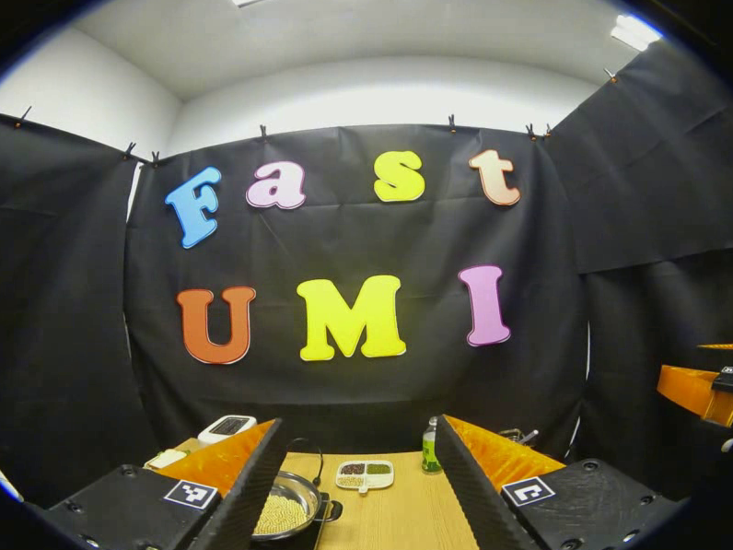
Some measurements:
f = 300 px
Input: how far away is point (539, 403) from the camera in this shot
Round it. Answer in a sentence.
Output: I'd say 84 cm.
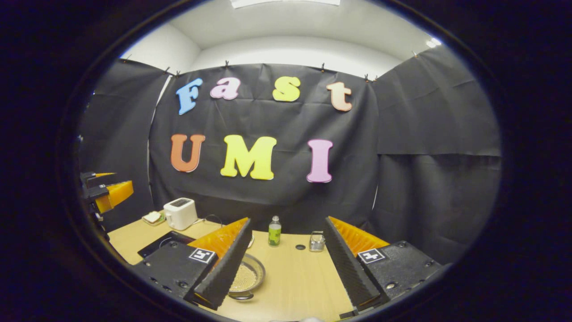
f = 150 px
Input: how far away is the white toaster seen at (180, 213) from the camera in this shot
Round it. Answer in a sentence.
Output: I'd say 59 cm.
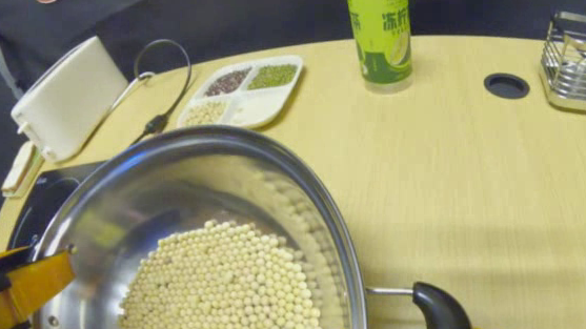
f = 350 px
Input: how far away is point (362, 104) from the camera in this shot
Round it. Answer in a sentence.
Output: I'd say 39 cm.
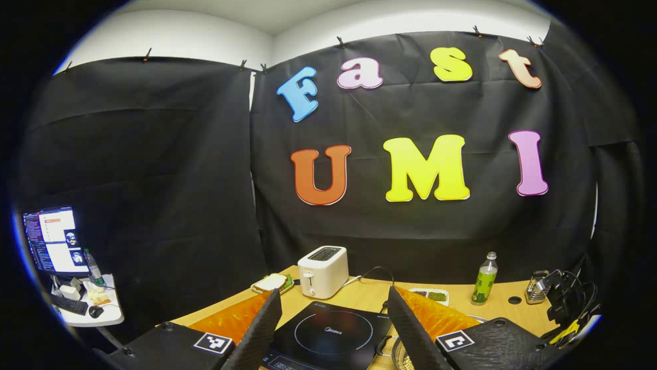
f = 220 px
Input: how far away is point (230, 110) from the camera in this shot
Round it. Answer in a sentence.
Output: I'd say 107 cm.
